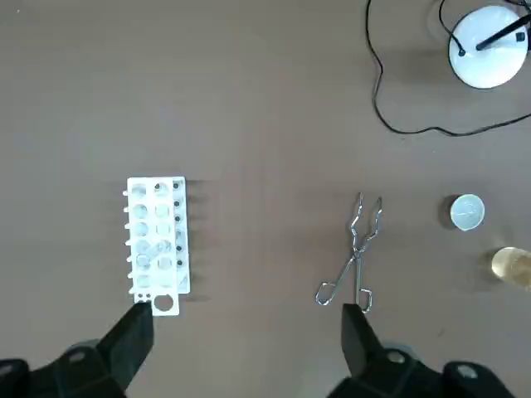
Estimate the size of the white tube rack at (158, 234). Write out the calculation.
True size ≈ 22.5 cm
Edges: (154, 176), (160, 315)
Apparent size = √((160 - 154)² + (315 - 176)²) = 139 px
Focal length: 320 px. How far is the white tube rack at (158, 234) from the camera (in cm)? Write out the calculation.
Distance from the camera = focal length · true size / apparent size = 320 · 22.5 / 139 = 51.8 cm
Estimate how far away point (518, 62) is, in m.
0.572
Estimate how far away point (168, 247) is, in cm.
50.7
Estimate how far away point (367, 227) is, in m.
0.614
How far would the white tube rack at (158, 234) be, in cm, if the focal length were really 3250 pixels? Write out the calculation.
Distance from the camera = focal length · true size / apparent size = 3250 · 22.5 / 139 = 526.1 cm
